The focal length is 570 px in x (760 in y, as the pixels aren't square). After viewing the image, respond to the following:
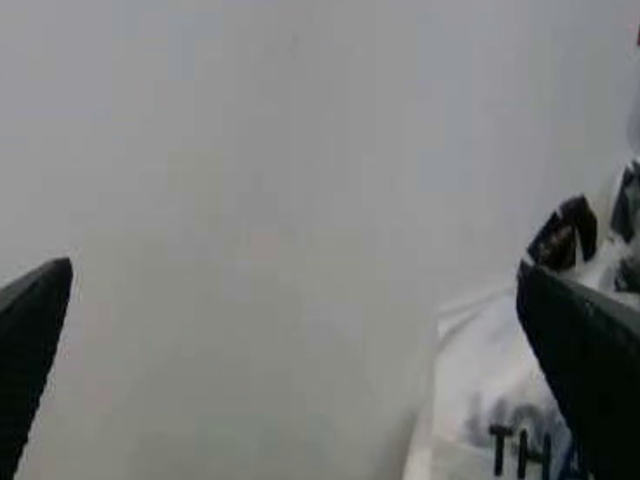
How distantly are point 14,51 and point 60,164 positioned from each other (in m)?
0.068

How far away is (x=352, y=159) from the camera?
44.2 cm

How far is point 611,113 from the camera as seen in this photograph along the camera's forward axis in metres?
0.467

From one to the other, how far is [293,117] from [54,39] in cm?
18.0

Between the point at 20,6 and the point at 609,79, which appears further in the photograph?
the point at 609,79

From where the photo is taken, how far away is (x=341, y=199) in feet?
1.462

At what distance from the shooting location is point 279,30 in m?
0.421

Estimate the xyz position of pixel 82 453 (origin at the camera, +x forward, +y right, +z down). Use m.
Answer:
(0.443, -0.198, 0.133)

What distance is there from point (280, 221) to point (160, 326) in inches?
4.49

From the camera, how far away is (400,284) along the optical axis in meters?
0.462

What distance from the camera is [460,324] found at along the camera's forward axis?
0.473 metres

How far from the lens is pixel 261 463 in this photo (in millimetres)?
466

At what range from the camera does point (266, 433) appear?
46.3cm

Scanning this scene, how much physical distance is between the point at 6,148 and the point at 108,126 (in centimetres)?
7.9

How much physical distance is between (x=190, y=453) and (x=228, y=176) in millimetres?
176

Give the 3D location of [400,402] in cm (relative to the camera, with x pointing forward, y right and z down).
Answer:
(47.5, 6.5, 10.2)

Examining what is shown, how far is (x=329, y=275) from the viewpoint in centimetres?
45.2

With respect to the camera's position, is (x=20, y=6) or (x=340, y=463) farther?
(x=340, y=463)

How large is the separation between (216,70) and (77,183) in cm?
12.4

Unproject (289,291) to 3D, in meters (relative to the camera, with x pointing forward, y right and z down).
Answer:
(0.450, -0.025, 0.031)

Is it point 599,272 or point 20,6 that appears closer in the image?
point 20,6
